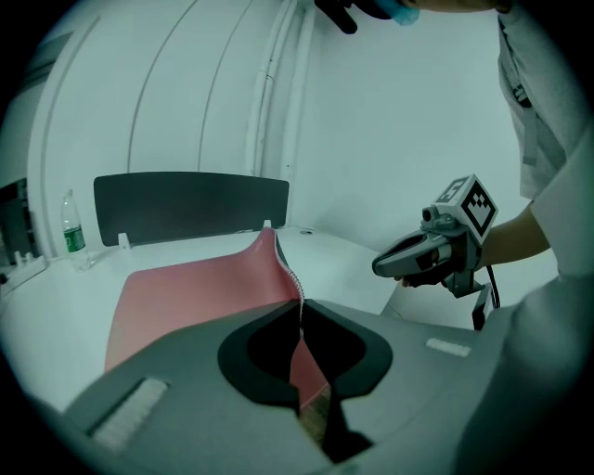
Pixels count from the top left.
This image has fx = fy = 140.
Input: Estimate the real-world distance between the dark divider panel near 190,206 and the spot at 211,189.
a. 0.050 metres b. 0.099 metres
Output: b
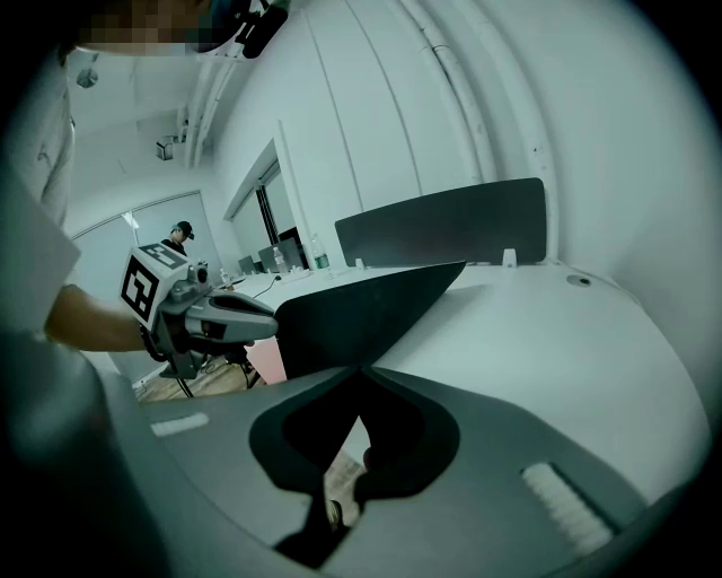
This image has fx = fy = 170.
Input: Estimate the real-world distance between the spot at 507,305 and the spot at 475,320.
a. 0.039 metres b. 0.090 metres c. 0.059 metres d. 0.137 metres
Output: b
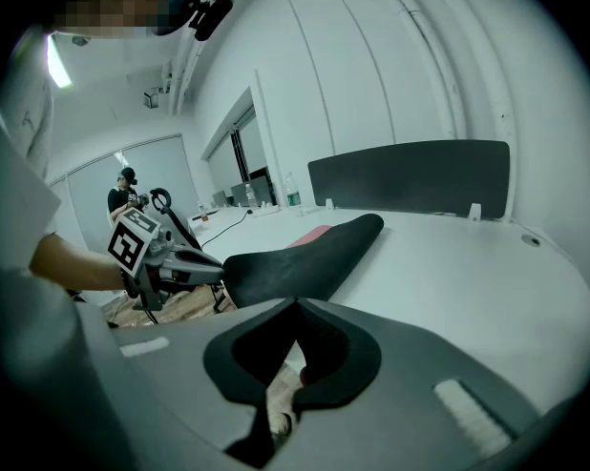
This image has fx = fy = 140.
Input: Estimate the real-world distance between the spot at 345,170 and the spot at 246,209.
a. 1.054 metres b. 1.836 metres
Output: a
